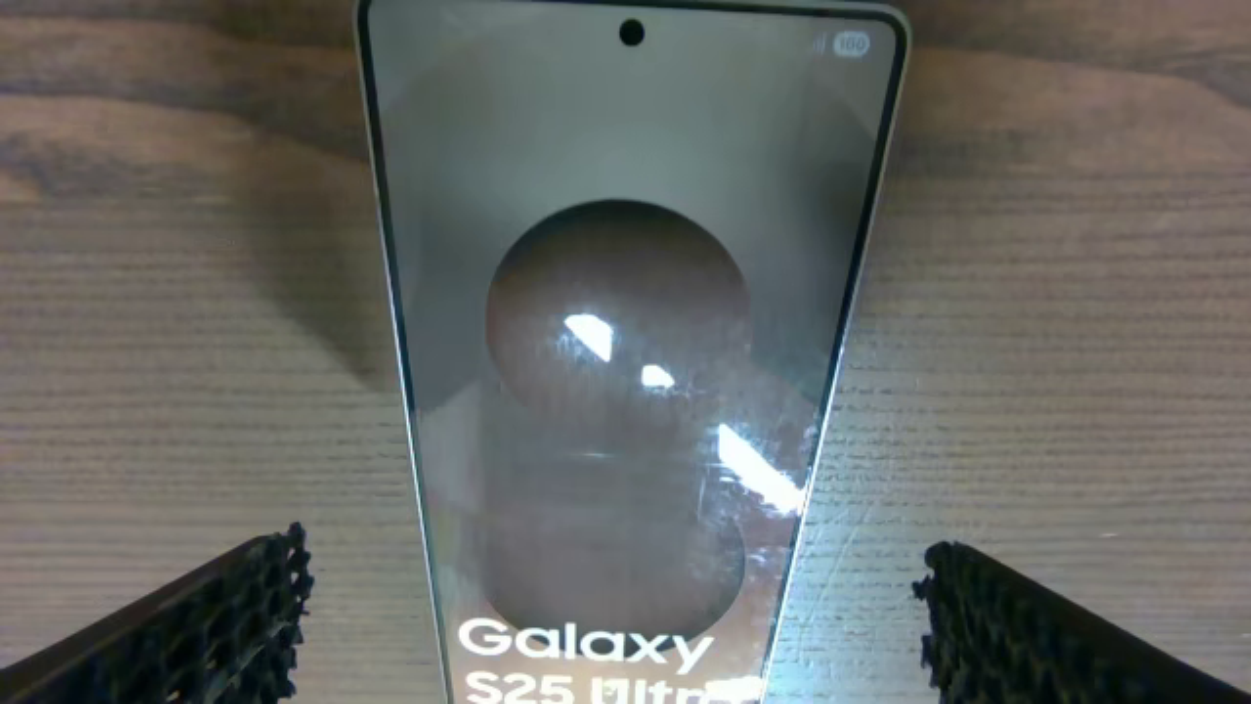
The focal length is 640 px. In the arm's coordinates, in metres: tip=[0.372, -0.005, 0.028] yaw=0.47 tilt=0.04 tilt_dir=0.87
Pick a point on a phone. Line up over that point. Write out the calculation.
Phone: at (628, 147)
Going straight down, the gripper lands at: (620, 457)
Error right in the image ≈ 0.002 m
Error up in the image ≈ 0.059 m
Image right, in the arm's axes = (cos(yaw), sin(yaw)) = (cos(0.47), sin(0.47)) = (0.892, 0.453)
Image up, in the arm's axes = (-sin(yaw), cos(yaw)) = (-0.453, 0.892)
Move = error right × image right + error up × image up = 0.002 × (0.892, 0.453) + 0.059 × (-0.453, 0.892) = (-0.025, 0.054) m
Goal = tip + move = (0.372, -0.005) + (-0.025, 0.054) = (0.347, 0.049) m
Length of the move = √((-0.025)² + 0.054²) = 0.060 m
Already lined up (within 0.02 m)? 0.060 ≥ 0.02, so no
